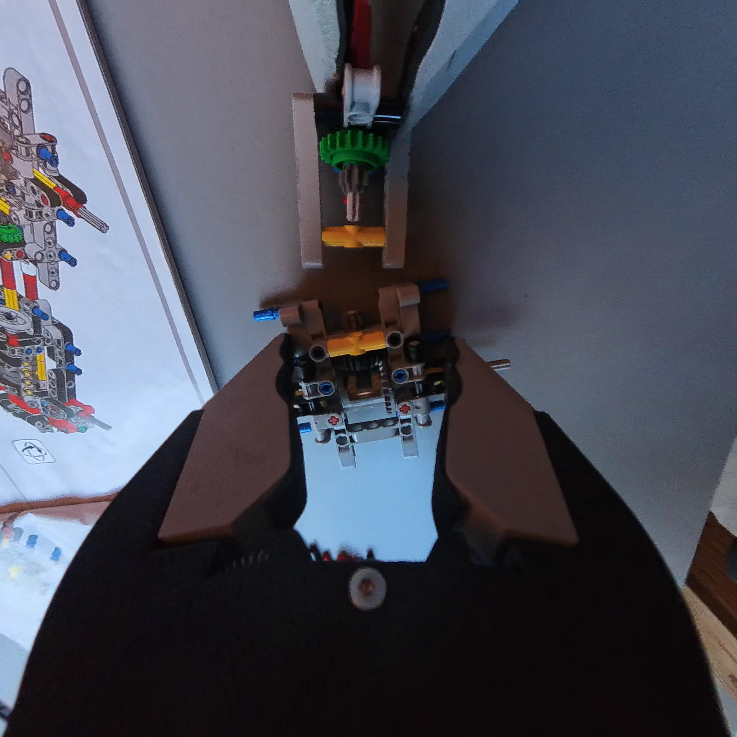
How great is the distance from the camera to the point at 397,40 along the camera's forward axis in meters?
0.109

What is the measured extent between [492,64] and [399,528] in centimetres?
23.7

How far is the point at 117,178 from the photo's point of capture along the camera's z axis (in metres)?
0.121

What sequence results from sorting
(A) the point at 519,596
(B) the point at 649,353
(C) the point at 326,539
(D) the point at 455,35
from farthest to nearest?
1. (C) the point at 326,539
2. (B) the point at 649,353
3. (D) the point at 455,35
4. (A) the point at 519,596

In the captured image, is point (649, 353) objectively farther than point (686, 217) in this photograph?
Yes

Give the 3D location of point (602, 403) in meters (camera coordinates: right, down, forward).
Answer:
(0.130, 0.020, 0.175)

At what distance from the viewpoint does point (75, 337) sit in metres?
0.145

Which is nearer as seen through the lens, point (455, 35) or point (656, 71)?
point (455, 35)

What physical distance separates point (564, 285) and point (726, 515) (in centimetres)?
181.8

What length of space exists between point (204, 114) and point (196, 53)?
0.66 inches

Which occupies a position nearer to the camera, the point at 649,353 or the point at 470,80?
the point at 470,80

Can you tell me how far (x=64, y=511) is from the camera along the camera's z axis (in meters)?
0.180

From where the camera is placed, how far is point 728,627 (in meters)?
0.606

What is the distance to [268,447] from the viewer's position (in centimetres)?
7.9

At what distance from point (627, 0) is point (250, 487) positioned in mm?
193

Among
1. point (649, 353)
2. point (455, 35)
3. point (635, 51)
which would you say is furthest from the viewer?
point (649, 353)

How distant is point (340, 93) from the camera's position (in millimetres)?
88

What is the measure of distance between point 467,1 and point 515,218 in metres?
0.080

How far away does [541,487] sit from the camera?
0.069 meters

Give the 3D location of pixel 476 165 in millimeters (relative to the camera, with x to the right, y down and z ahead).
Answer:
(43, -81, 126)

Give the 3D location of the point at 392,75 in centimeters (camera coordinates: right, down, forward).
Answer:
(0.9, -10.4, 11.3)

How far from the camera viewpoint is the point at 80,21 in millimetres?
103

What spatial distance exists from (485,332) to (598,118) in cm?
9.1
